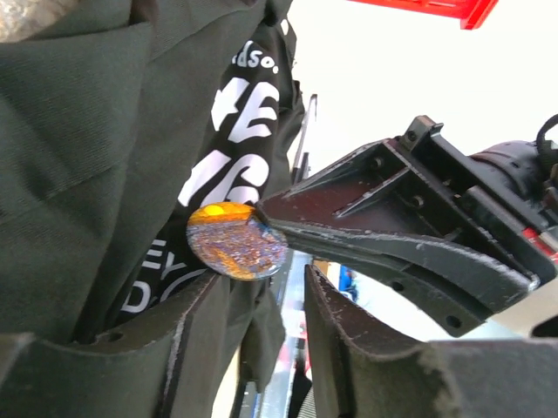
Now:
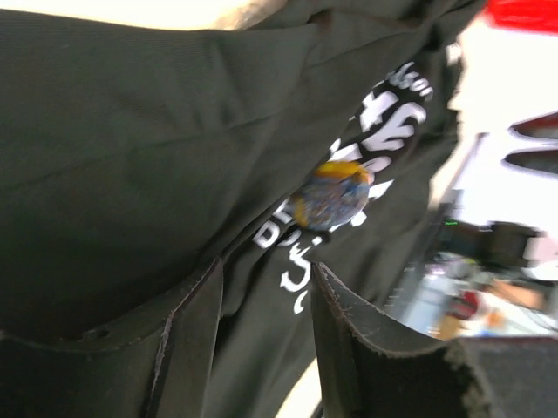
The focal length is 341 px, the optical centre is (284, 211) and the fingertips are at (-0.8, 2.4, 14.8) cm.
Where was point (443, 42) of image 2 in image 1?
[279, 15]
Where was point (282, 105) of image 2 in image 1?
[127, 148]
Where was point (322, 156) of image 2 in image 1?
[185, 180]
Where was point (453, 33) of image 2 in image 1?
[286, 6]
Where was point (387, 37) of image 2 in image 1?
[223, 17]
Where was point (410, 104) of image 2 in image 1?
[261, 85]
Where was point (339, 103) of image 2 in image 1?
[189, 108]
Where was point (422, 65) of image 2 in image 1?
[262, 42]
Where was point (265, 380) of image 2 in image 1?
out of view
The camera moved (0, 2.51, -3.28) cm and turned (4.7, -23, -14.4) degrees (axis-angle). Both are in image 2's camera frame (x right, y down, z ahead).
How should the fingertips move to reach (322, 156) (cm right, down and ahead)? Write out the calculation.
Same point in image 1: (185, 180)
Lens distortion: small
Without the rotation = (185, 180) rotated by (-4.7, 23, 14.4) degrees = (330, 203)
Shift in y = 203 - 156 = 47 px
Pixels from centre = 203 - 211 = -8 px
Depth = (focal length * move down - pixels from centre * move ahead) / shift = (341 * 2.51 - (-8) * (-3.28)) / 47 = (855.91 - 26.24) / 47 = 829.67 / 47 = 17.7 cm
Right of the camera = (x - centre x) * depth / focal length = (322 - 284) * 17.7 / 341 = 2.0 cm
Down from the camera = (y - centre y) * depth / focal length = (156 - 211) * 17.7 / 341 = -2.9 cm
From the fingertips = (right, down, depth) - fingertips = (2.0, -2.9, 17.7) - (-0.8, 2.4, 14.8) = (2.8, -5.3, 2.9) cm
Between the fingers? no
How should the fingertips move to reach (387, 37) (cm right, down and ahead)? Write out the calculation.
Same point in image 1: (223, 17)
Lens distortion: small, but there's too little parallax to triangulate reliably
Depth by eye ≈ 20.5 cm
Right of the camera ≈ 6.3 cm
Down from the camera ≈ -10.6 cm
From the fingertips = (right, down, depth) - fingertips = (6.3, -10.6, 20.5) - (-0.8, 2.4, 14.8) = (7.1, -13.0, 5.7) cm
Between the fingers? no
